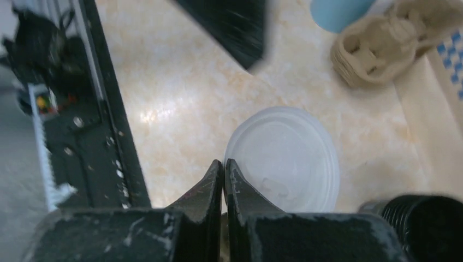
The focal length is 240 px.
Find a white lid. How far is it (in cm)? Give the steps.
Location: (280, 147)
Edge pixels: (246, 120), (336, 197)
Apparent size = sqrt((336 - 246)**2 + (197 - 120)**2) = 118 px
Actual size ~ 8.0 cm
Distance = focal length * actual size / apparent size = 240 * 8.0 / 118 = 16.3 cm
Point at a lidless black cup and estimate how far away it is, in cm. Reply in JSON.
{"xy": [423, 218], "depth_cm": 30.9}
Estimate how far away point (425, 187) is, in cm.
37.6
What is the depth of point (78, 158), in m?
0.41
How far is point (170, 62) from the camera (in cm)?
45.4
